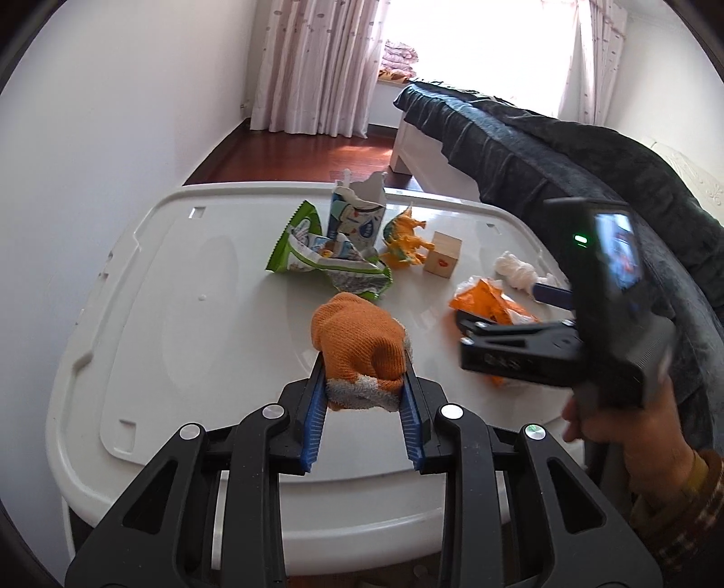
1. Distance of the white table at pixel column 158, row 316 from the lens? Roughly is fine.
It's 203 mm away.
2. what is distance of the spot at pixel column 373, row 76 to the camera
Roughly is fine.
Depth: 1402 mm.
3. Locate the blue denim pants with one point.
I can't see the blue denim pants here.
